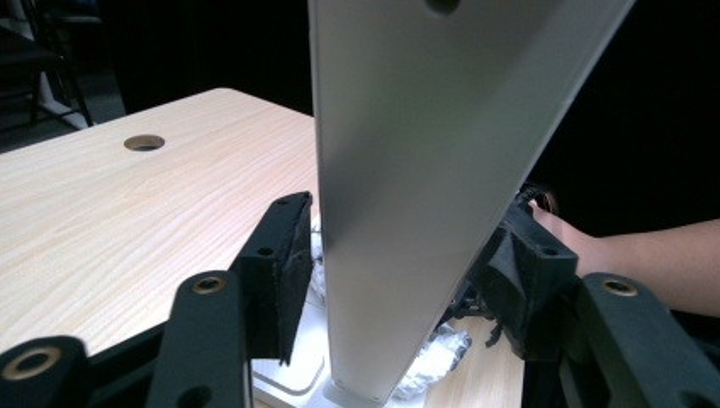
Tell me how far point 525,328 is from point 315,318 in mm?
243

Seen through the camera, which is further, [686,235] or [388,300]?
[686,235]

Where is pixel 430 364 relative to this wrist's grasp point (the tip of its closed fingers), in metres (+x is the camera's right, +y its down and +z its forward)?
(0.039, 0.103, 0.140)

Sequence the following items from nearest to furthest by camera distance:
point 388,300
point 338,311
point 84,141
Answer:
point 388,300 → point 338,311 → point 84,141

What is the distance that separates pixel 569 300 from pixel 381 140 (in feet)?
0.166

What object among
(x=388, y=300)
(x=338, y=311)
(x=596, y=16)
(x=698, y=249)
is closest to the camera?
(x=596, y=16)

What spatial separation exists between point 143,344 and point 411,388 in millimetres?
222

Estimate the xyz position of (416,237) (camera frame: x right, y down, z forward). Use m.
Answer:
(0.013, 0.008, 0.086)

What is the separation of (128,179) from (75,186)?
50 mm

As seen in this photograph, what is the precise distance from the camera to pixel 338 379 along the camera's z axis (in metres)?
0.230

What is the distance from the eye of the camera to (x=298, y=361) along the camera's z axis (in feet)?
0.867

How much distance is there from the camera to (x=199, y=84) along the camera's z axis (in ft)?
4.820

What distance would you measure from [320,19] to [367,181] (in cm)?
3.3

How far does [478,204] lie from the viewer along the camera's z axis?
73 mm

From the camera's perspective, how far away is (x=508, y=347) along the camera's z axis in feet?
1.069

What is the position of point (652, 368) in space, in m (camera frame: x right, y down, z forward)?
(0.041, 0.023, 0.051)

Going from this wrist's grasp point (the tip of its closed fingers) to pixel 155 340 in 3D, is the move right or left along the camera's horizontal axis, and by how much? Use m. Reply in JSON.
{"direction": "left", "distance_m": 0.047}

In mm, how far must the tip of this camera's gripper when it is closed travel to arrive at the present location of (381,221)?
27

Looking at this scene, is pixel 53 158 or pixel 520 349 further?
pixel 53 158

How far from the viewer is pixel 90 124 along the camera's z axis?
1.427m

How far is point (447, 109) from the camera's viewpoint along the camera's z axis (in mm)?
75

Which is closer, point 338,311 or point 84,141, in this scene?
point 338,311

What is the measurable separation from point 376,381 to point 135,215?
0.314m

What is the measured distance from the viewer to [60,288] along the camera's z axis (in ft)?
0.977

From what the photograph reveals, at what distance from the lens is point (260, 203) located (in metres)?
0.437

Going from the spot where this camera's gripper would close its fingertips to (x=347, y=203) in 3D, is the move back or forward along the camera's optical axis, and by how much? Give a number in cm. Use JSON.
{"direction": "back", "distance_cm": 2.7}

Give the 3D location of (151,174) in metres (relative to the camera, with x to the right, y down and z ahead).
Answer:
(-0.253, -0.036, 0.446)
